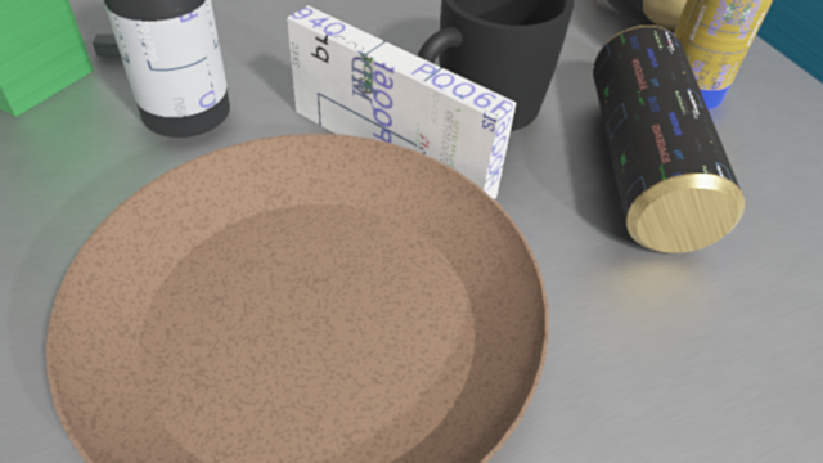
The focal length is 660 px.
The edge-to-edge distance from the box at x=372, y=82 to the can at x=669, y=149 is 5.9 cm.
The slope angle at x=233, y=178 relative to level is 42 deg.
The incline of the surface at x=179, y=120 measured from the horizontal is 89 deg.
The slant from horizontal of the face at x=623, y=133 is 69 deg.
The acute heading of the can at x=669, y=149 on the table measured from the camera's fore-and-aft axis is 0 deg.
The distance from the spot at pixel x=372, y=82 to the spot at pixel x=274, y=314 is 12.7 cm.
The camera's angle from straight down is 42 deg.
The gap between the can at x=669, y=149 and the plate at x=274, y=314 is 5.5 cm.
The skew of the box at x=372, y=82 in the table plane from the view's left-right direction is 37 deg.
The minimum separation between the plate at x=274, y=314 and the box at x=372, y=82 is 0.5 cm.
